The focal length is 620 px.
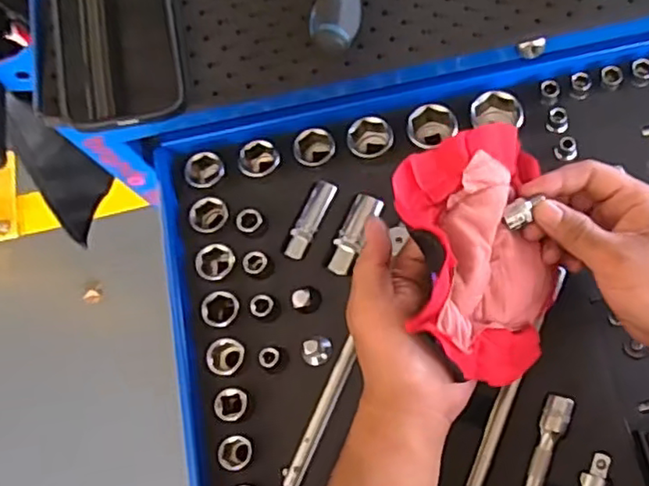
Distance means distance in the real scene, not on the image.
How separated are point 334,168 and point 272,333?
0.138 meters

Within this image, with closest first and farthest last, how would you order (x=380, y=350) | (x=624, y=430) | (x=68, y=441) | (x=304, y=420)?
(x=380, y=350), (x=624, y=430), (x=304, y=420), (x=68, y=441)

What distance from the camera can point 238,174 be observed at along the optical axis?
51.5 cm

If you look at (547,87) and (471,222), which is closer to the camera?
(471,222)

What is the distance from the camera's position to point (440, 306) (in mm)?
344

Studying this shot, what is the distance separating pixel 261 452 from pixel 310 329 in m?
0.090

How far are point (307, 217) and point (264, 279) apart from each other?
6.0cm

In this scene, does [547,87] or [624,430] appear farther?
[547,87]

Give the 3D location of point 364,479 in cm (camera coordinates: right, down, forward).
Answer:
(2.2, 13.1, 34.0)

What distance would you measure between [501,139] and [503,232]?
5.7 centimetres

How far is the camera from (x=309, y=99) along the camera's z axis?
525mm

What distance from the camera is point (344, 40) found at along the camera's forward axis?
0.425 meters

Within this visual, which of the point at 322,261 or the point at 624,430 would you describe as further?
the point at 322,261

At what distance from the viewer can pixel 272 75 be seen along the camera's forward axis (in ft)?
1.488

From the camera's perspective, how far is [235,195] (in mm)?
509

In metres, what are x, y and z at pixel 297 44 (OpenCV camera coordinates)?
(-0.016, -0.138, 0.456)

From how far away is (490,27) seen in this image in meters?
0.428

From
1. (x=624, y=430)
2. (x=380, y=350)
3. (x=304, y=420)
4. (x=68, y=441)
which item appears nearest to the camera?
(x=380, y=350)

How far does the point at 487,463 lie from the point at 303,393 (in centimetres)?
13.9

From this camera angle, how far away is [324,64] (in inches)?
17.57

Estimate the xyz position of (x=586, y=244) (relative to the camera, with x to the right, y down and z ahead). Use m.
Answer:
(0.155, 0.000, 0.345)

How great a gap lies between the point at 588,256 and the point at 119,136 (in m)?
0.354

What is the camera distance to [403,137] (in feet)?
1.628
